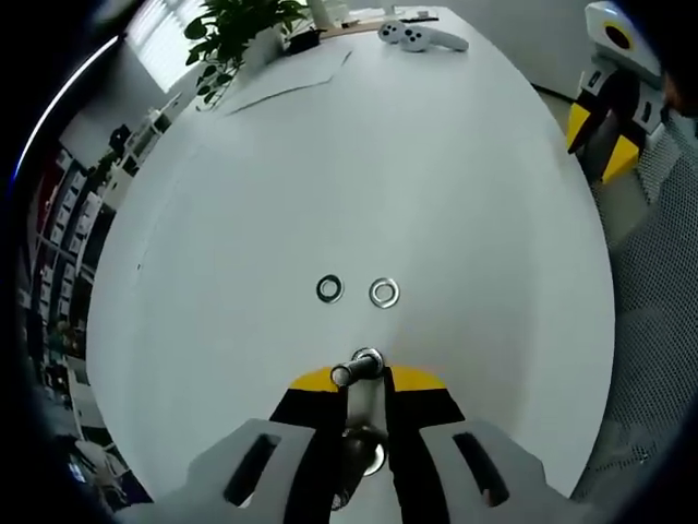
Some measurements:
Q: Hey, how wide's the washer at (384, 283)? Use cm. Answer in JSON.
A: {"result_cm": 1.9}
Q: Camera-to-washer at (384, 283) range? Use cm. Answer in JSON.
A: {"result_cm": 15.1}
